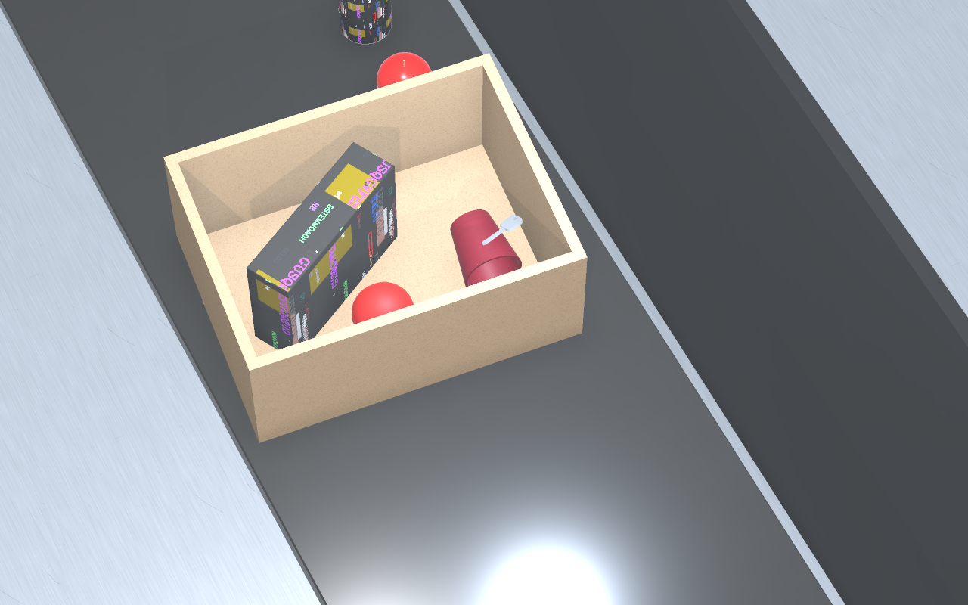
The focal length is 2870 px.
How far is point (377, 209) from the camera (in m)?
3.315
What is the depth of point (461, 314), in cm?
321.5
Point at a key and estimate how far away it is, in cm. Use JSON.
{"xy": [505, 226], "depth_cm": 334.4}
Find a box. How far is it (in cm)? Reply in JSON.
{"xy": [324, 249], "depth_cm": 323.2}
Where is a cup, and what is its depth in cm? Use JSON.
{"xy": [478, 254], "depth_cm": 333.3}
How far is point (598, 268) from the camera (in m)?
3.405
